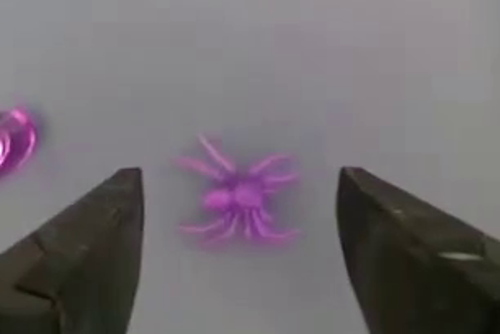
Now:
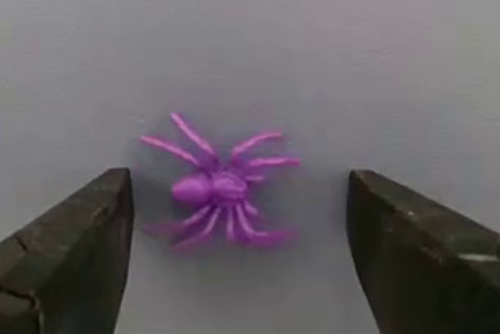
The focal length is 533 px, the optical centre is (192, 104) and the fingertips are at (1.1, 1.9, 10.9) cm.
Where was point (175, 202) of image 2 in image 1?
[203, 209]
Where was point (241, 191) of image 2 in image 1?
[258, 201]
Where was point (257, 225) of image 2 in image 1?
[270, 228]
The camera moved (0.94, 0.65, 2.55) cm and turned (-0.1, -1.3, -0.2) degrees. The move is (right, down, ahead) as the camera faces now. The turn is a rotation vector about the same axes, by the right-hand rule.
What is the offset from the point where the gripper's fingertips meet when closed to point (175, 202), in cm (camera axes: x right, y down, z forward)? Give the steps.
Same point in image 1: (203, 209)
Lens distortion: small
Corrected for the turn = (203, 209) rotated by (0.1, 1.3, 0.2) degrees = (215, 208)
Parallax in x = 215 - 175 = 40 px
Pixels from centre = 215 - 192 = 23 px
Depth = (focal length * move right - pixels from centre * move ahead) / parallax = (533 * 0.94 - 23 * 2.55) / 40 = (501.02 - 58.65) / 40 = 442.37 / 40 = 11.1 cm
Right of the camera = (x - centre x) * depth / focal length = (175 - 192) * 11.1 / 533 = -0.4 cm
Down from the camera = (y - centre y) * depth / focal length = (202 - 104) * 11.1 / 533 = 2.0 cm
From the fingertips = (right, down, depth) - fingertips = (-0.4, 2.0, 11.1) - (1.1, 1.9, 10.9) = (-1.5, 0.1, 0.2) cm
Would closing now pinch that exact spot? yes
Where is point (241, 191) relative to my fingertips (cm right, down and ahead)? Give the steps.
Same point in image 1: (258, 201)
Lens distortion: small
Corrected for the turn = (258, 201) rotated by (0.1, 1.3, 0.2) degrees = (270, 201)
Parallax in x = 270 - 241 = 29 px
Pixels from centre = 270 - 192 = 78 px
Depth = (focal length * move right - pixels from centre * move ahead) / parallax = (533 * 0.94 - 78 * 2.55) / 29 = (501.02 - 198.9) / 29 = 302.12 / 29 = 10.4 cm
Right of the camera = (x - centre x) * depth / focal length = (241 - 192) * 10.4 / 533 = 1.0 cm
Down from the camera = (y - centre y) * depth / focal length = (191 - 104) * 10.4 / 533 = 1.7 cm
From the fingertips = (right, down, depth) - fingertips = (1.0, 1.7, 10.4) - (1.1, 1.9, 10.9) = (-0.1, -0.2, -0.5) cm
Would closing now pinch that exact spot? yes
